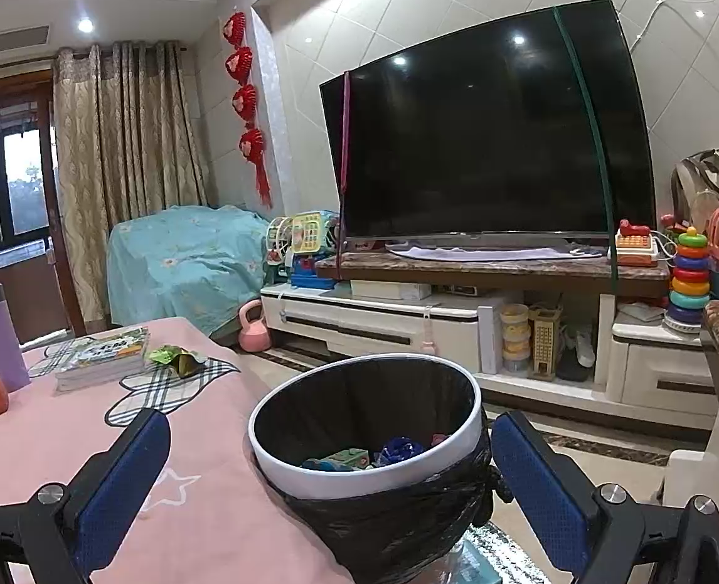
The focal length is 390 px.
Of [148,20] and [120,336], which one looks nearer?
[120,336]

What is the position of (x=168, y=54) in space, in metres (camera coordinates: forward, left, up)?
(2.286, 1.418, 1.845)

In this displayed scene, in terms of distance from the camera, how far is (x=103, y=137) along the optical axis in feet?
6.755

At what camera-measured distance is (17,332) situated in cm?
266.5

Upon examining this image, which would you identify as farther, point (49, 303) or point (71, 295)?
point (49, 303)

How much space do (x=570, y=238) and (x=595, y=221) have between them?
146 mm

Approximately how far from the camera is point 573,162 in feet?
3.072

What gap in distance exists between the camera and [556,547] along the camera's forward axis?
65 millimetres

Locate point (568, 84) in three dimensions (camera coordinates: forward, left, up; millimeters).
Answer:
(855, -597, 576)

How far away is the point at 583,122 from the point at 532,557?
3.477 feet

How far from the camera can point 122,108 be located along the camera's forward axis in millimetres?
2114

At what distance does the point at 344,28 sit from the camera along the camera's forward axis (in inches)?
61.18

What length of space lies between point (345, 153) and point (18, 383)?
1283mm

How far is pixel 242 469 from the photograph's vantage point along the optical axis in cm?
27.1

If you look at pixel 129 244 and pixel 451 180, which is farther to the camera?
pixel 129 244

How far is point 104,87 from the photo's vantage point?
78.56 inches

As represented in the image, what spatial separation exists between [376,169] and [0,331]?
1317mm

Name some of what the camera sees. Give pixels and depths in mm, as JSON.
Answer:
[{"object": "bin", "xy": [364, 472], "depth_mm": 224}]
